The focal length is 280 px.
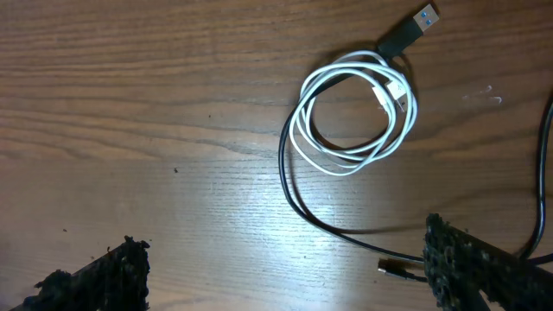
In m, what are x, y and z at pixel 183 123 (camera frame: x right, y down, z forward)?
(-0.081, -0.027, 0.252)

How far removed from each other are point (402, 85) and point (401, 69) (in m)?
0.015

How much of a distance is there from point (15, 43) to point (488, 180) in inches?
16.76

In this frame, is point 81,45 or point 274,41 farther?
point 81,45

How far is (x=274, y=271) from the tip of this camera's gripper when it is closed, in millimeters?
220

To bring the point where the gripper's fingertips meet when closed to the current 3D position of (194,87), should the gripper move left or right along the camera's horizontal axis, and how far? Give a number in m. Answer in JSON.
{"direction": "left", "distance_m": 0.067}

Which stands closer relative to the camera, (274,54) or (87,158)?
(274,54)

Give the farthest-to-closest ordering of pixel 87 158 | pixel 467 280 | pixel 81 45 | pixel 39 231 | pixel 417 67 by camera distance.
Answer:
pixel 39 231, pixel 87 158, pixel 81 45, pixel 417 67, pixel 467 280

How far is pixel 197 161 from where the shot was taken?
0.264 meters

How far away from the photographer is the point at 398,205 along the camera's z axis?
241 millimetres

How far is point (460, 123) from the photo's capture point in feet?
0.683

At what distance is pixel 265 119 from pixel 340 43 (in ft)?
0.271

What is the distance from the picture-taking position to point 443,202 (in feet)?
0.763

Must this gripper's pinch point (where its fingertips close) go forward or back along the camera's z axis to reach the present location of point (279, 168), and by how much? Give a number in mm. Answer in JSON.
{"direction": "forward", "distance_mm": 143}

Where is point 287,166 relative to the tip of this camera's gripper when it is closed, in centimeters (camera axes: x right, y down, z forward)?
(1.2, -2.4, 15.3)

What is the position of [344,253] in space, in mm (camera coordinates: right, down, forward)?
(68, 96, 271)

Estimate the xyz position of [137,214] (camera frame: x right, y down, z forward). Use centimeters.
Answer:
(-14.8, 6.6, 30.3)

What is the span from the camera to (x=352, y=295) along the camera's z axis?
0.288 metres

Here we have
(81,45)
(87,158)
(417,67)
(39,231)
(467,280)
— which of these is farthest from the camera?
(39,231)

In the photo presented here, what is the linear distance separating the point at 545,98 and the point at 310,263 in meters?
0.230

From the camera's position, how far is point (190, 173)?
0.270 metres

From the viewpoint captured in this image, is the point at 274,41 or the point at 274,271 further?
the point at 274,271

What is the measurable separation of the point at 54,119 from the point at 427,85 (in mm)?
339

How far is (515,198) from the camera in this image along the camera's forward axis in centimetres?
22.0

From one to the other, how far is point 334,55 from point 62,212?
13.59 inches

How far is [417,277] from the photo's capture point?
0.260 meters

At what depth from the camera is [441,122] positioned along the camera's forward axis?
210mm
